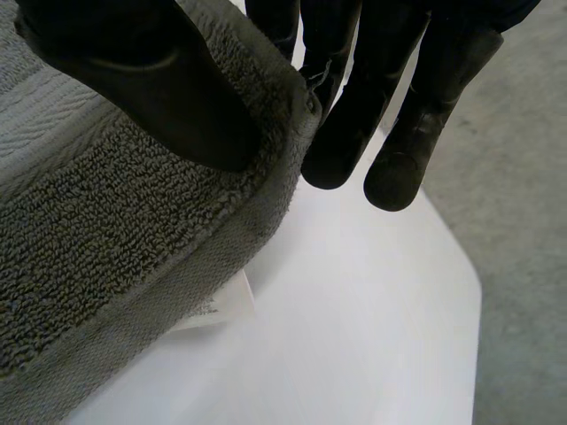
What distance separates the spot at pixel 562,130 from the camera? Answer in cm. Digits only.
45.4
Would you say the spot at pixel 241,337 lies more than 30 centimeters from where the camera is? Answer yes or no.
no
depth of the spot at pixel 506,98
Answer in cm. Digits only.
47.2
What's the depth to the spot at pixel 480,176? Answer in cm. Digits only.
52.3
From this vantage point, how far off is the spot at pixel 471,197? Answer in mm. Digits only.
541
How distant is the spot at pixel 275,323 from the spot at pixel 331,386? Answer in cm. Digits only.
6.2
